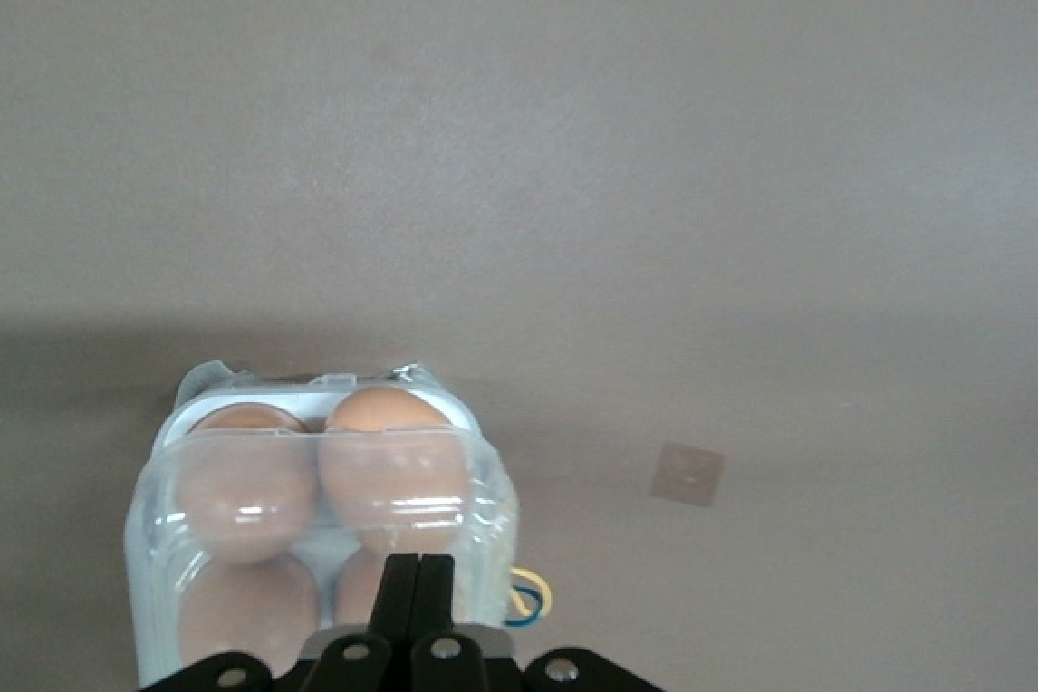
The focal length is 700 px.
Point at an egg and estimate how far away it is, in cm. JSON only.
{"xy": [238, 607], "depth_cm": 19.4}
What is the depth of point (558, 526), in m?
0.277
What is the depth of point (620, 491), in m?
0.282
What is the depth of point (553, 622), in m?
0.280
